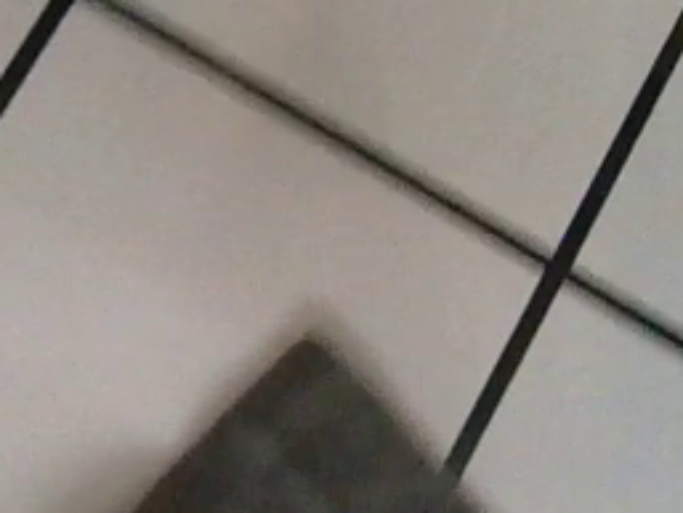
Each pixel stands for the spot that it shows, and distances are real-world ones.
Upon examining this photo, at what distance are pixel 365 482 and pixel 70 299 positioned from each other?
0.059 meters

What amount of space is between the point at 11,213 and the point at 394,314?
6.8 cm

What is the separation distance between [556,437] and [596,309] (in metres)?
0.024

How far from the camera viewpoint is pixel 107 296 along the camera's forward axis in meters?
0.175

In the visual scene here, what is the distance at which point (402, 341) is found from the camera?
0.186m

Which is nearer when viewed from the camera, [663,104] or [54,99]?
[54,99]

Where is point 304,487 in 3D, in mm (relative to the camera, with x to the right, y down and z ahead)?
(-6, 38, 174)

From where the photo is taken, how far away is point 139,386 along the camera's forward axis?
0.569ft

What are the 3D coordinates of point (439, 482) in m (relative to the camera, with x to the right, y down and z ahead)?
(0.017, 0.039, 0.181)

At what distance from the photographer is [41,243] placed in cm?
17.4

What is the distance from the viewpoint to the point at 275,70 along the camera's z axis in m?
0.191

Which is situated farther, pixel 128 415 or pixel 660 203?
pixel 660 203

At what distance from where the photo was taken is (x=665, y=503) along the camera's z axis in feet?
0.628

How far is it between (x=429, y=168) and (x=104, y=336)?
2.55 inches

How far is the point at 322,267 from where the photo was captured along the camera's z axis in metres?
0.185

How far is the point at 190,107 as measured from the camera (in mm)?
185

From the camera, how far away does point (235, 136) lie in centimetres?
18.6

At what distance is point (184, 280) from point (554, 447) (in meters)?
0.071

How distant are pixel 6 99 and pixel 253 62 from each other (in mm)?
44

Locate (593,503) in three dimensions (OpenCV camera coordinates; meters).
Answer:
(0.044, 0.043, 0.188)
